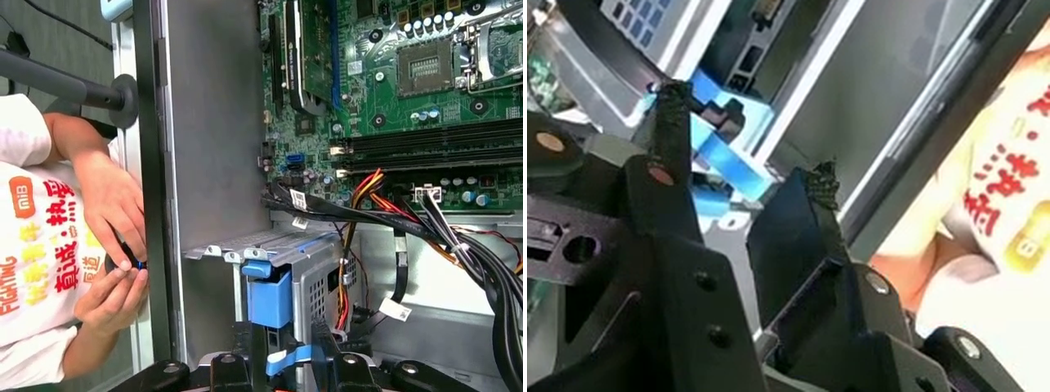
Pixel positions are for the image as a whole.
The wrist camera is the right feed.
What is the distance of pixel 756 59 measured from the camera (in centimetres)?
18.8

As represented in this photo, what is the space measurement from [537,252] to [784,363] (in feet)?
0.166

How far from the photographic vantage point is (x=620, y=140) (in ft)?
0.410

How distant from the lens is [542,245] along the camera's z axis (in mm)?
103

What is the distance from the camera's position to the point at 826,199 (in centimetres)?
15.0

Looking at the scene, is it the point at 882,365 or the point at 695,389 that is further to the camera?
the point at 882,365

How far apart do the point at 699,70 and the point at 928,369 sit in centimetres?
11.5

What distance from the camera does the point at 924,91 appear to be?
0.223m

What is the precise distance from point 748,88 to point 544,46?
0.089 m

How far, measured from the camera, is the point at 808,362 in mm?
119

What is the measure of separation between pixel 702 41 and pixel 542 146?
0.086 meters

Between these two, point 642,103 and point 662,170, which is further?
point 642,103

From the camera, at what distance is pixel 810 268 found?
0.134 m

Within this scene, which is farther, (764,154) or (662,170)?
(764,154)

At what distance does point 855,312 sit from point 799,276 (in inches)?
0.90

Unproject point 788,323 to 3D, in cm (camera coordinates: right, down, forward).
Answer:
(0.0, 2.5, 13.1)

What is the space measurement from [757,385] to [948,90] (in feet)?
0.549

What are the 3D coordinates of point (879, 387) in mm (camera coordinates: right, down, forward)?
(12, 26, 94)

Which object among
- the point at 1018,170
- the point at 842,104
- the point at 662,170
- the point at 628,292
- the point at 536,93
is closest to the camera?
the point at 628,292

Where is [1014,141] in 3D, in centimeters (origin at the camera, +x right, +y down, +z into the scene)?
(22.2, -5.3, 71.1)

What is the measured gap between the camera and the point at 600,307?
100mm

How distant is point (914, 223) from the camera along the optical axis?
1.805ft

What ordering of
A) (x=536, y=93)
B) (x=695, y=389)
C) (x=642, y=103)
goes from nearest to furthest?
(x=695, y=389)
(x=642, y=103)
(x=536, y=93)
